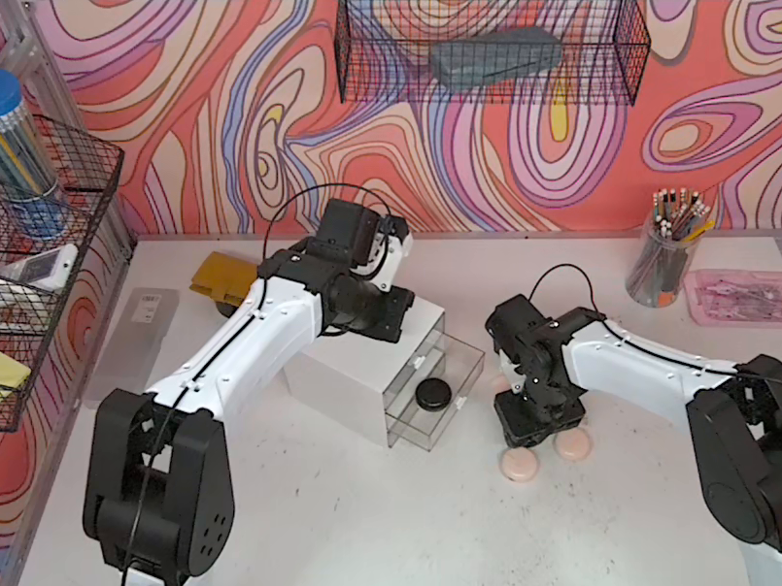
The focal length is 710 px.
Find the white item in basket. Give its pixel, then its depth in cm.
(48, 270), 74.2 cm
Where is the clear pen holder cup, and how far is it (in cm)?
(662, 276), 110.1 cm
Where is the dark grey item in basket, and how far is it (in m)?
(486, 54), 0.896 m
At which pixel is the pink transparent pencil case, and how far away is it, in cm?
(718, 297), 113.9 cm
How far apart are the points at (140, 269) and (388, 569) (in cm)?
68.3
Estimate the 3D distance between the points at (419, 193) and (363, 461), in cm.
46.8
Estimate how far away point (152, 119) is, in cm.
108.7
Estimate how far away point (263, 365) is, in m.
0.579
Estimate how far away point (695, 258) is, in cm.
107.1
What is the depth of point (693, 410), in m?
0.556
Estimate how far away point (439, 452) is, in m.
0.930
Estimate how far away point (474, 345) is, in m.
0.961
